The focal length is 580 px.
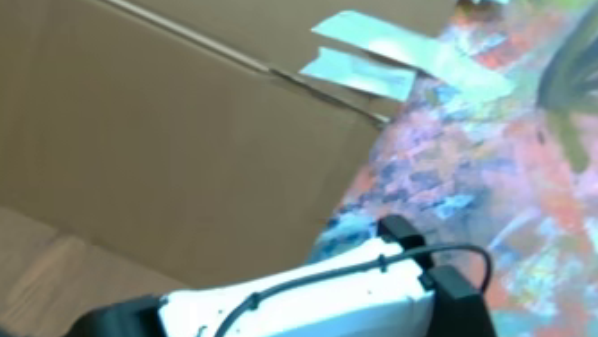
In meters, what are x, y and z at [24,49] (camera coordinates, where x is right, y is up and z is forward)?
(-0.465, 0.203, 0.924)

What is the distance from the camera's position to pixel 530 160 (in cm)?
105.9

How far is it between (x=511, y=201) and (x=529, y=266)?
0.14 m

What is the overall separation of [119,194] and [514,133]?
688 millimetres

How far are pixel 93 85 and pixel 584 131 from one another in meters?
0.82

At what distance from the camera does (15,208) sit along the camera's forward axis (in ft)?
3.37

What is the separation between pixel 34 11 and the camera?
904 millimetres

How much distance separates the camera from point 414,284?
42.3cm

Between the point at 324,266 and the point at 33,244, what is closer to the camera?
the point at 324,266

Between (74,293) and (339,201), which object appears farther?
(339,201)

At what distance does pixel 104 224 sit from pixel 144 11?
40.0cm

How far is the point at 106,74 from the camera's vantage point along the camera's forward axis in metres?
0.95

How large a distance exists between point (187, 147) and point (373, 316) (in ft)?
2.14

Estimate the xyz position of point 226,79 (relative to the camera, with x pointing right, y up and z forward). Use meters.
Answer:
(-0.123, 0.148, 0.966)

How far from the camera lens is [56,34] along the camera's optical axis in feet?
3.02

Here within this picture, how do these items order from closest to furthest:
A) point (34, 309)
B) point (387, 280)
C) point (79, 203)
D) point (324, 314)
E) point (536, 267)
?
point (324, 314), point (387, 280), point (34, 309), point (79, 203), point (536, 267)

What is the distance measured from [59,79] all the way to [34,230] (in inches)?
11.10

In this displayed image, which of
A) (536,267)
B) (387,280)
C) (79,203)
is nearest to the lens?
(387,280)

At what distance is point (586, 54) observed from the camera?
100.2 centimetres

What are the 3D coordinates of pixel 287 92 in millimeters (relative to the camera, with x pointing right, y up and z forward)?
(-23, 127, 980)

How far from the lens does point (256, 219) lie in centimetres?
106.0

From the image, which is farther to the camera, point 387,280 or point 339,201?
point 339,201

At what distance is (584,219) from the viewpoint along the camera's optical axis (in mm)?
1105
